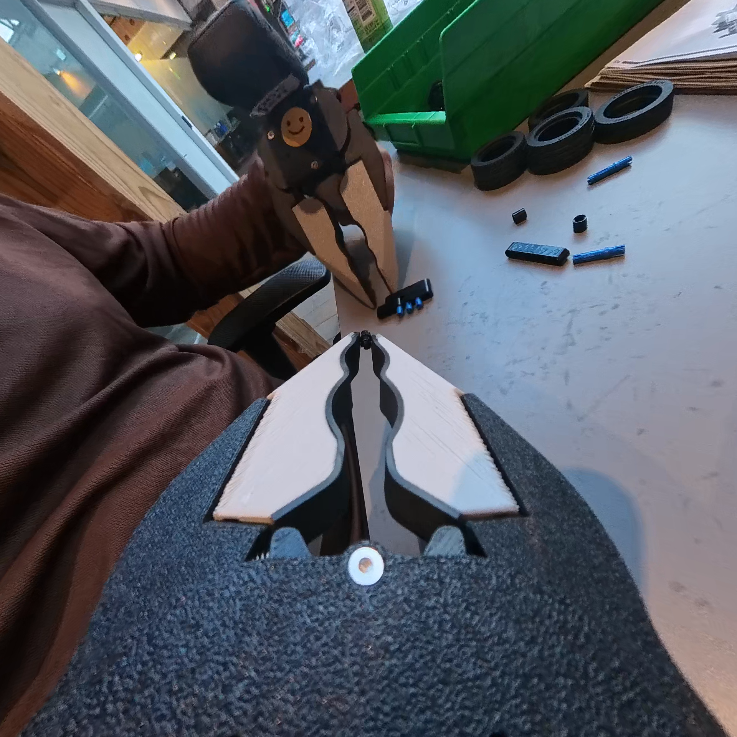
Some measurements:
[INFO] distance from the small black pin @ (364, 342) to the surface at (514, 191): 209 millimeters
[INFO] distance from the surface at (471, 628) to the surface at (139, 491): 213 millimeters
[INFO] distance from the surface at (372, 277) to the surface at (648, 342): 211 millimeters
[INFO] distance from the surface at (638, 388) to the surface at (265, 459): 154 millimeters
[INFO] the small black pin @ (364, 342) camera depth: 145 millimeters
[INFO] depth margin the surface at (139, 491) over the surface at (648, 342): 46 millimeters
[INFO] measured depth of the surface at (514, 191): 252 millimeters
